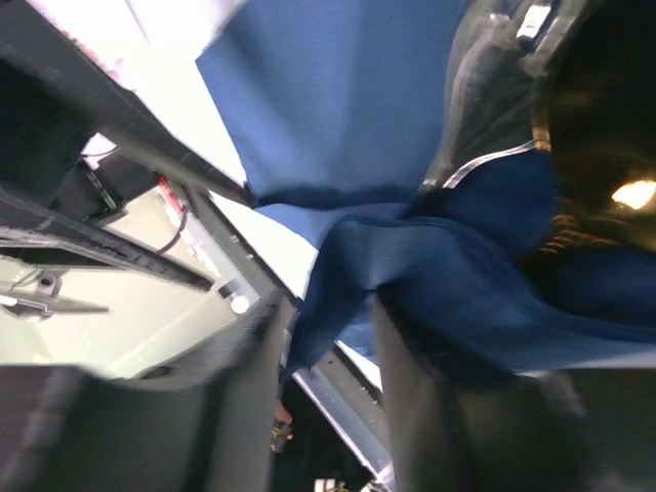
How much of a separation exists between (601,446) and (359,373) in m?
0.301

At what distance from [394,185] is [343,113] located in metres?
0.024

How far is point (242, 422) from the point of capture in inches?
3.04

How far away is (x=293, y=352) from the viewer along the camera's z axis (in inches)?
5.48

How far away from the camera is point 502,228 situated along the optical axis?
0.275 ft

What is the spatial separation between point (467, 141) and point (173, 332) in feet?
6.025

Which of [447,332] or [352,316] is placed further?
[352,316]

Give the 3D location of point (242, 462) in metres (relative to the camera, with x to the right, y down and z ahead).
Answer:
(-0.018, 0.042, 0.078)

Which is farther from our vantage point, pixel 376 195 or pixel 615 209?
pixel 376 195

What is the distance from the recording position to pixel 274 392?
11.5cm

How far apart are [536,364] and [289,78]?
0.104 metres

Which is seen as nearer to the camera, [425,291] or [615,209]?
[615,209]

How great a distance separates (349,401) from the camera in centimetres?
41.6

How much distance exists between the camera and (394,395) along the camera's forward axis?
0.321ft

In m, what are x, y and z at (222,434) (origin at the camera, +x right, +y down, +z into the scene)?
(-0.018, 0.030, 0.064)

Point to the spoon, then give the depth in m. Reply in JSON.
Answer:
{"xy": [630, 193], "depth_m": 0.058}

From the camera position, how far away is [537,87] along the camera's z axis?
60 mm

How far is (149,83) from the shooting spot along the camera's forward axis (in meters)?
0.298
